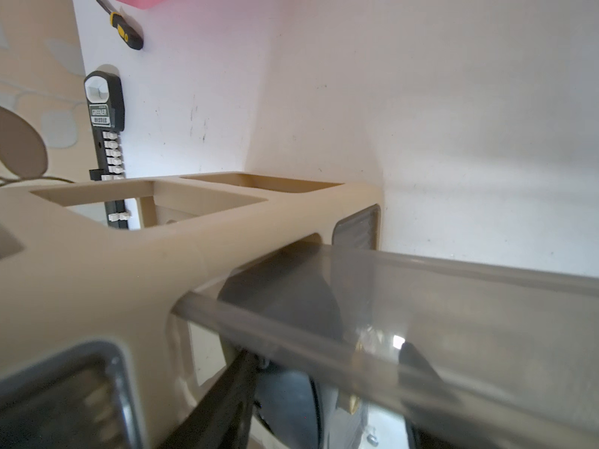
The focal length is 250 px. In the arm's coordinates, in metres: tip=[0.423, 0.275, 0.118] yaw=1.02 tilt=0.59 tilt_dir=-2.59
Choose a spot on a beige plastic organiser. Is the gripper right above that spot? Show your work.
Beige plastic organiser: pixel (77, 281)
Spot straight below the gripper: (397, 269)
Gap right in the picture ≈ -0.028 m
Gap up in the picture ≈ 0.046 m, ignoring height (the point only appears below the landing spot because of the viewpoint)
Picture right, in the arm's axes = (cos(yaw), sin(yaw)) = (cos(1.02), sin(1.02)) = (0.523, 0.852)
Picture up, in the arm's axes = (-sin(yaw), cos(yaw)) = (-0.852, 0.523)
Move = gap right * picture right + gap up * picture up = -0.028 * (0.523, 0.852) + 0.046 * (-0.852, 0.523) = (-0.054, 0.000) m
New position = tip + move = (0.423, 0.275) + (-0.054, 0.000) = (0.369, 0.275) m
Distance to move = sqrt((-0.054)^2 + 0.000^2) = 0.054 m
Lined up (within 0.02 m)? 0.054 >= 0.02, so no
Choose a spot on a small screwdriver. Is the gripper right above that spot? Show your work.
Small screwdriver: pixel (130, 36)
Spot straight below the gripper: (397, 269)
Gap right in the picture ≈ -0.305 m
Gap up in the picture ≈ 0.198 m
Picture right, in the arm's axes = (cos(yaw), sin(yaw)) = (cos(1.02), sin(1.02)) = (0.523, 0.852)
Picture up, in the arm's axes = (-sin(yaw), cos(yaw)) = (-0.852, 0.523)
Move = gap right * picture right + gap up * picture up = -0.305 * (0.523, 0.852) + 0.198 * (-0.852, 0.523) = (-0.328, -0.156) m
New position = tip + move = (0.423, 0.275) + (-0.328, -0.156) = (0.095, 0.119) m
Distance to move = sqrt((-0.328)^2 + (-0.156)^2) = 0.363 m
Lined up (within 0.02 m)? 0.363 >= 0.02, so no
